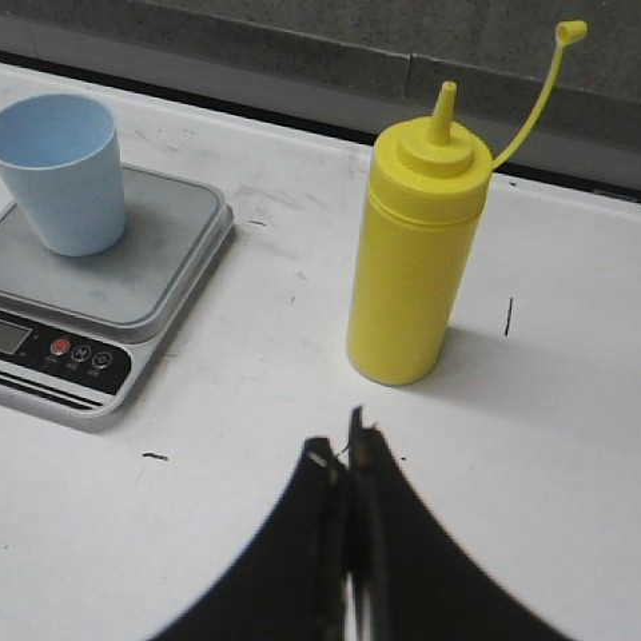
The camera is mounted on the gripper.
In a horizontally flipped copy of this photo, is the cup to the right or left of the seasoning bottle at pixel (418,261)?
right
Suppose the cup and the seasoning bottle at pixel (418,261) trade spots. Would the cup then be the one farther left in the image?
no
